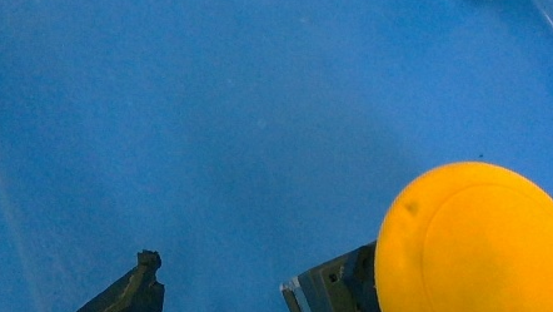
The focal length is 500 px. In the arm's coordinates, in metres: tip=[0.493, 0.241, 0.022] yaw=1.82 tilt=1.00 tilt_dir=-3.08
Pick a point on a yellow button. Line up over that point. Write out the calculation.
Yellow button: pixel (484, 286)
Spot straight below the gripper: (364, 279)
Error right in the picture ~ 0.007 m
Error up in the picture ~ -0.007 m
Picture right, in the arm's axes = (cos(yaw), sin(yaw)) = (cos(1.82), sin(1.82)) = (-0.247, 0.969)
Picture up, in the arm's axes = (-sin(yaw), cos(yaw)) = (-0.969, -0.247)
Move = error right * picture right + error up * picture up = 0.007 * (-0.247, 0.969) + (-0.007) * (-0.969, -0.247) = (0.005, 0.009) m
Goal = tip + move = (0.493, 0.241) + (0.005, 0.009) = (0.498, 0.250) m
Distance to move = sqrt(0.005**2 + 0.009**2) = 0.010 m
Lined up to begin with (within 0.02 m)? 0.010 < 0.02, so yes
